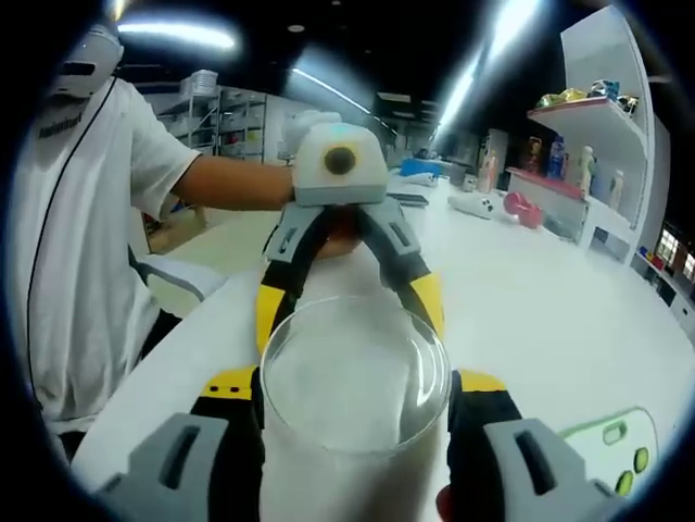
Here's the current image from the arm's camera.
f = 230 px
The range from the camera to pixel 492,97 is 3.312 m.
Pixel 371,452 lies at roughly 0.077 m from the camera.
Pixel 253,127 sits 3.754 m from the camera.
Out of pixel 260,338 and pixel 282,444, the one further from the camera is pixel 260,338.
The estimated depth of pixel 489,404 from the camera is 0.066 m.
